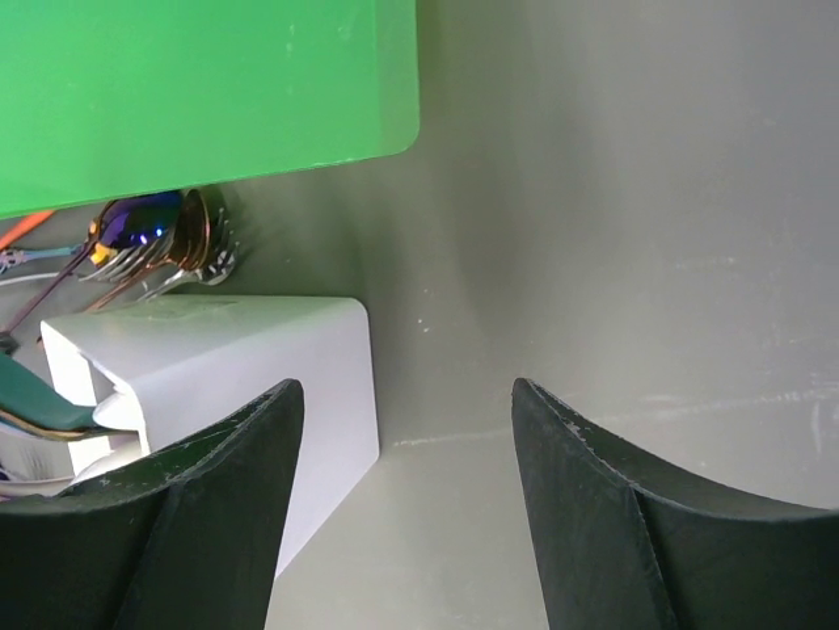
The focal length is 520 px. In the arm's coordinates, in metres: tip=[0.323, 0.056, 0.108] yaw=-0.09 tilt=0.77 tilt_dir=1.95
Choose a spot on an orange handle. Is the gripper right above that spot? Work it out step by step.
Orange handle: at (7, 239)
Going straight down, the gripper lands at: (491, 325)
Error right in the image ≈ -0.335 m
Error up in the image ≈ 0.030 m
Image right, in the arm's axes = (cos(yaw), sin(yaw)) = (cos(-0.09), sin(-0.09)) = (0.996, -0.090)
Image up, in the arm's axes = (-sin(yaw), cos(yaw)) = (0.090, 0.996)
Move = error right * image right + error up * image up = -0.335 * (0.996, -0.090) + 0.030 * (0.090, 0.996) = (-0.331, 0.060) m
Target = tip + move = (0.323, 0.056) + (-0.331, 0.060) = (-0.008, 0.116) m
Length of the move = sqrt((-0.331)^2 + 0.060^2) = 0.336 m
Lined up (within 0.02 m)? 0.336 >= 0.02, so no
